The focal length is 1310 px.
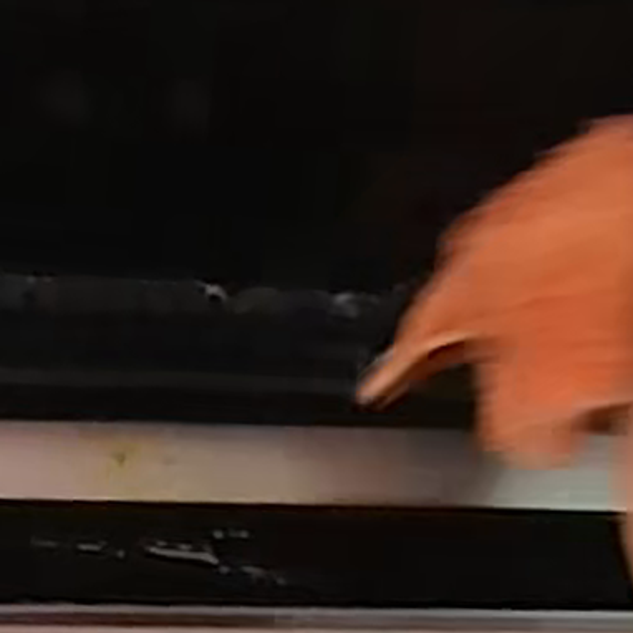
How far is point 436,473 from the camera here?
488 mm

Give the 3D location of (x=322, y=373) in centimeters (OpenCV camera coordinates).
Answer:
(0.2, 1.9, 44.6)

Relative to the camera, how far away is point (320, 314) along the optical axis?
1.469ft

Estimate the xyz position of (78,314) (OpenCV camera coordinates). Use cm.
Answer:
(-7.9, -0.1, 43.1)

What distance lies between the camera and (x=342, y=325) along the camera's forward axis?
1.468 ft

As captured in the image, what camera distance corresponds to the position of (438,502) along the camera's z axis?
1.607 ft

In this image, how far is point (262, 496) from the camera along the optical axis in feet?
1.650

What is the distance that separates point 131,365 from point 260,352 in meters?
0.044

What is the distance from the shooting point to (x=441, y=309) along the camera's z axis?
398 millimetres

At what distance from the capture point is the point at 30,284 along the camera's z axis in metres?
0.424

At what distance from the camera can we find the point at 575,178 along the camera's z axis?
373mm

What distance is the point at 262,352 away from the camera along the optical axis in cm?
44.8

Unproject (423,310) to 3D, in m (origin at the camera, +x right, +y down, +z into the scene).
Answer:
(0.032, -0.002, 0.404)
